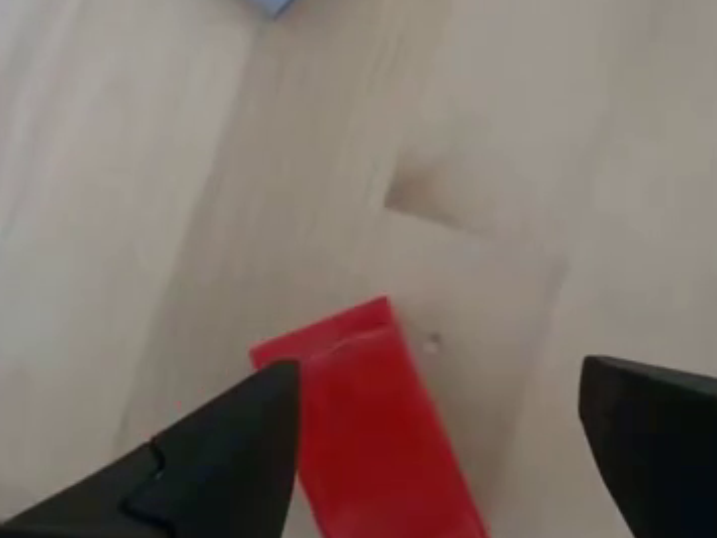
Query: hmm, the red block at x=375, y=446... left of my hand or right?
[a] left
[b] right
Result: [a]
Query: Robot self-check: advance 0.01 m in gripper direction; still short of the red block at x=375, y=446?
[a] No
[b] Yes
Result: [b]
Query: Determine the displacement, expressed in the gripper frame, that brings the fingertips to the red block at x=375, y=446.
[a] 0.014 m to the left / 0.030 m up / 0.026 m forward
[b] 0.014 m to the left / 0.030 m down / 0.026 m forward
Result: [b]
